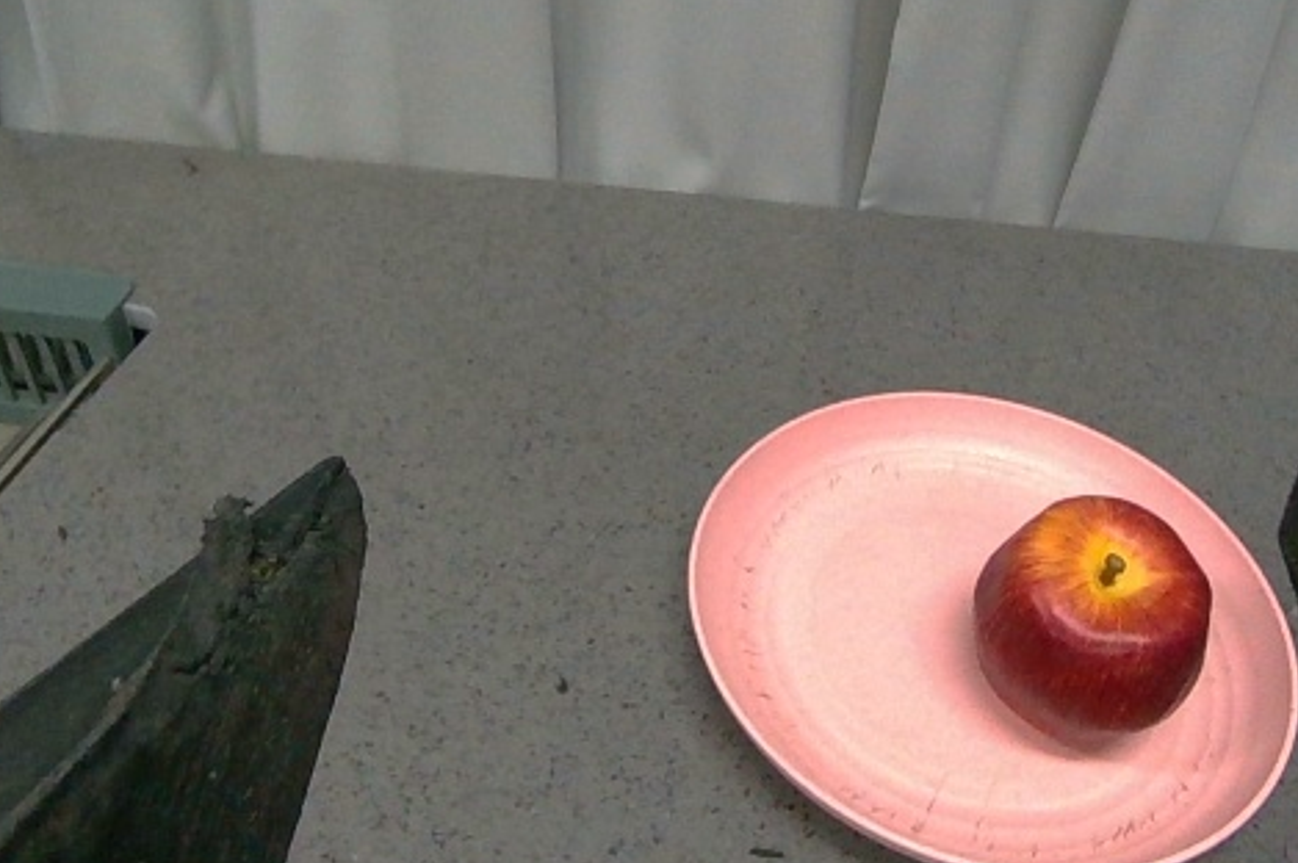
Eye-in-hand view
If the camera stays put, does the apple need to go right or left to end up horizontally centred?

left

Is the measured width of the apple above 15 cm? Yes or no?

no

